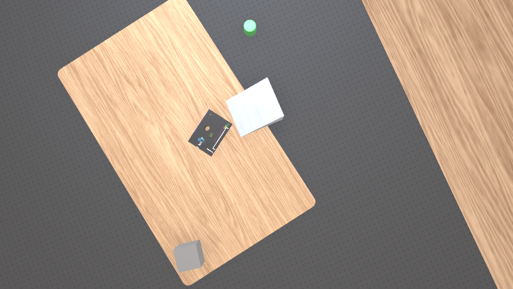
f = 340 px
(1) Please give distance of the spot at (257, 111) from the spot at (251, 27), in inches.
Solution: 6.3
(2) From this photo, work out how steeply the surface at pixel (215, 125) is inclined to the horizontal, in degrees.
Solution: 0
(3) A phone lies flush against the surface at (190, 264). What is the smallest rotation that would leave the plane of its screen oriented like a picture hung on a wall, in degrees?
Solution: 90
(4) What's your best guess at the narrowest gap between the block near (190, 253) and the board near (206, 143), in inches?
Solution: 6.2
